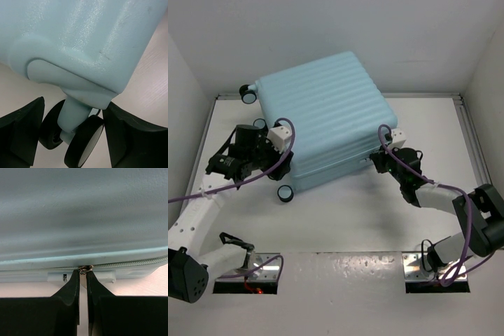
Between pixel (22, 85) and the black caster wheel located at (83, 148), which is at greater depth? -> Pixel (22, 85).
Note to self: check how much farther pixel (92, 35) is from the camera than pixel (151, 141). Measure in cm. Write numbers in words. -> Four centimetres.
Which of pixel (98, 144) and pixel (70, 47) is at the front, depth-wise? -> Pixel (70, 47).
